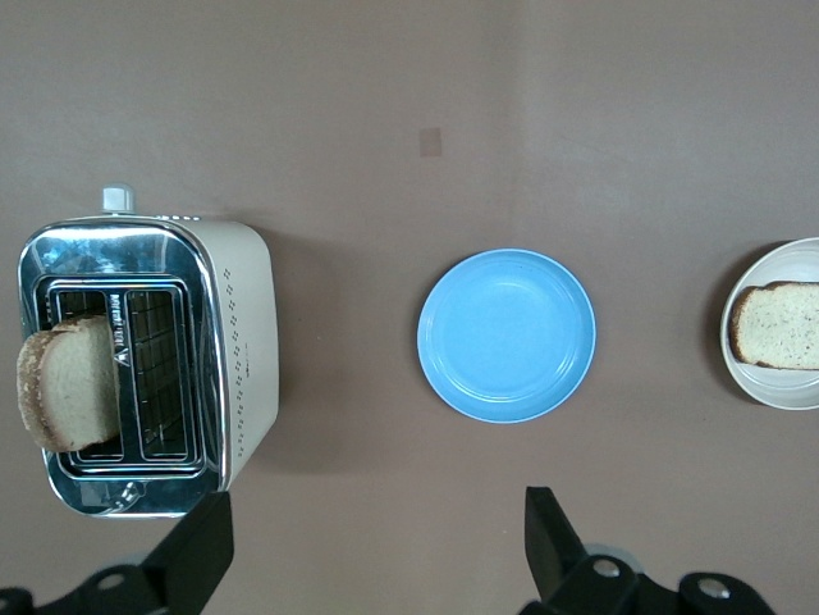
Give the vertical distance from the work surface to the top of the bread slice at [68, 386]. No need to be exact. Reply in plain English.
It reaches 0.23 m.
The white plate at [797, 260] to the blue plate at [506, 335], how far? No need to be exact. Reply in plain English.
0.34 m or so.
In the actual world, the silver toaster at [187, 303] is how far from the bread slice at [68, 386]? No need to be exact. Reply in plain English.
Somewhere around 0.10 m.
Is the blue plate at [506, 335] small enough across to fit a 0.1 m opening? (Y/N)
N
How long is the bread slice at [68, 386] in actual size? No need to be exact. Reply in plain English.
That's around 0.10 m.
